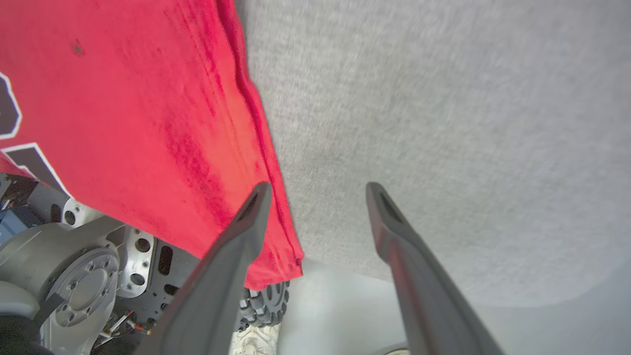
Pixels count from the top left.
**The point at <299, 93> and the point at <137, 290>: which of them is farther from the lens?**
the point at <137, 290>

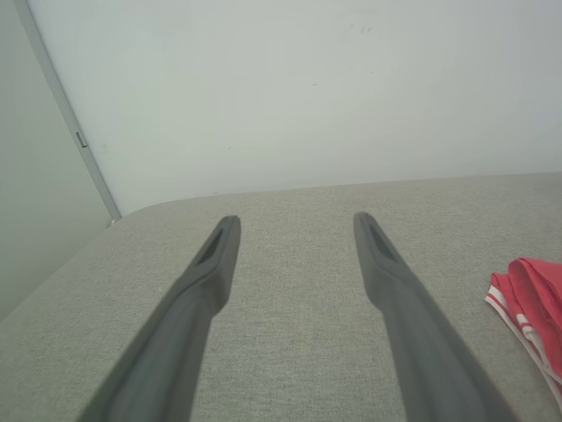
**The point at <118, 161> and the point at <484, 67>: which of them is farther from the lens?**
the point at <118, 161>

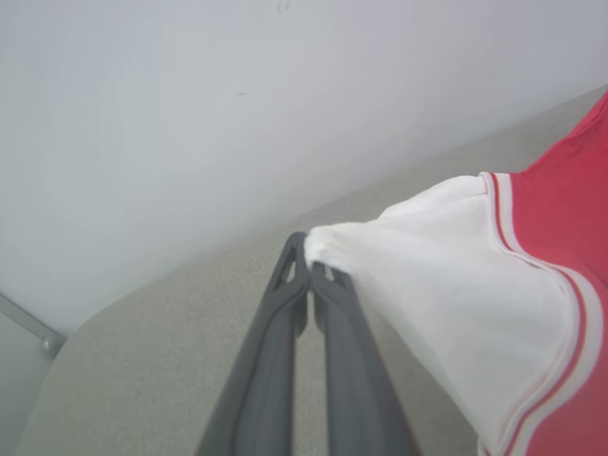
**The point at <387, 98> and the point at <257, 28>: which of them is farther from the lens?**
the point at <387, 98>

